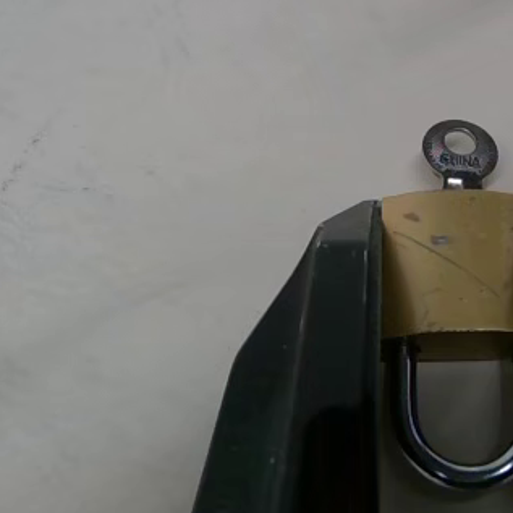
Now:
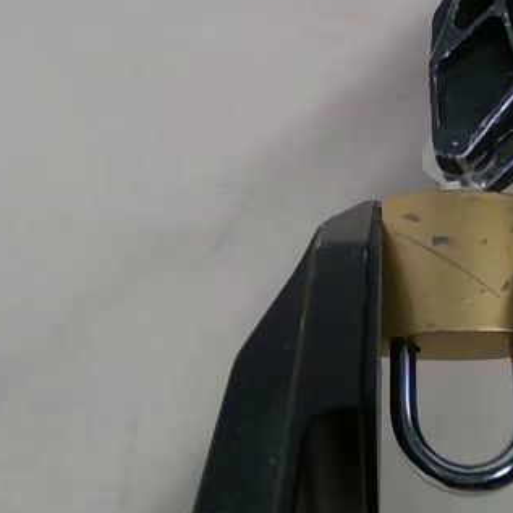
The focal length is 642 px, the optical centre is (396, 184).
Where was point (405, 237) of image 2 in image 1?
moved
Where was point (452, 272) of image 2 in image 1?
moved
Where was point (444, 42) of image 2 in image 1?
moved
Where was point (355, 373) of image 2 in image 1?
on the gripper
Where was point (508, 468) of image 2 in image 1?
on the gripper
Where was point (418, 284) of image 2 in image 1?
moved
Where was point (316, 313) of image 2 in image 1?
on the gripper
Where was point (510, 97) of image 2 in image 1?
moved
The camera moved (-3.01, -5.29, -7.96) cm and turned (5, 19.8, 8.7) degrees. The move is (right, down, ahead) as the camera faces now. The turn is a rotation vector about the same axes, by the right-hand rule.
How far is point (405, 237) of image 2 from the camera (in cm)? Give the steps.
In image 1: it moved, so can't triangulate
Estimated depth: about 8.9 cm
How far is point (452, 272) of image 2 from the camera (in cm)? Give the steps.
In image 1: it moved, so can't triangulate
Estimated depth: about 8.5 cm
